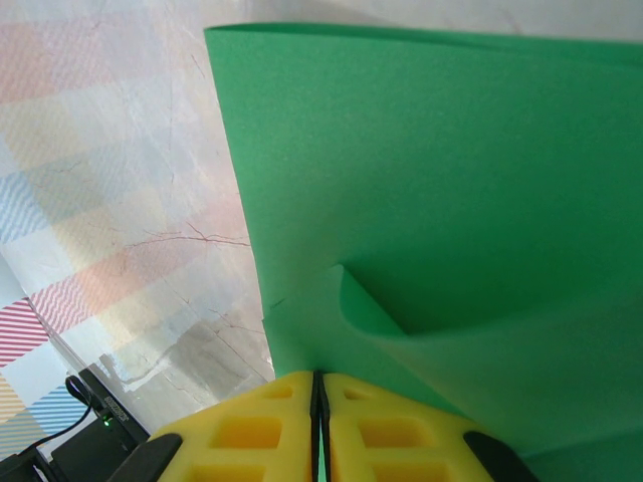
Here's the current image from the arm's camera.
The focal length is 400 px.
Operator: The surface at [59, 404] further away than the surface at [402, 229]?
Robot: Yes.
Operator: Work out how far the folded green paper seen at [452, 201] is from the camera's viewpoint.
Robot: Roughly 50 millimetres.
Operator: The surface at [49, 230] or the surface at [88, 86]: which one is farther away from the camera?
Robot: The surface at [49, 230].
